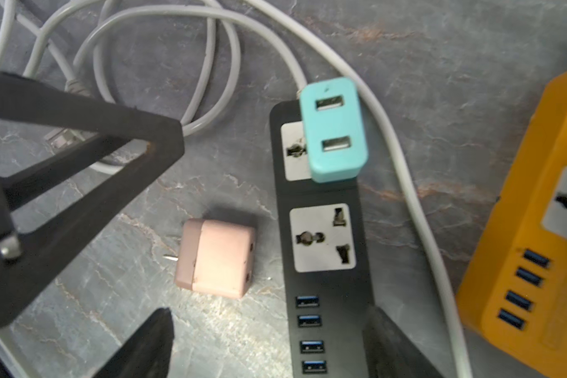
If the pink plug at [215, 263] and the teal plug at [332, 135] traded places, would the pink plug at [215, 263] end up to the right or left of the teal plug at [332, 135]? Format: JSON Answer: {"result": "right"}
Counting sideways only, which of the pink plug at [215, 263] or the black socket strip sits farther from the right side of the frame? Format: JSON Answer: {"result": "the pink plug"}
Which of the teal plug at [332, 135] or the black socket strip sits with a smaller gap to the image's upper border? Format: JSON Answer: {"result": "the teal plug"}
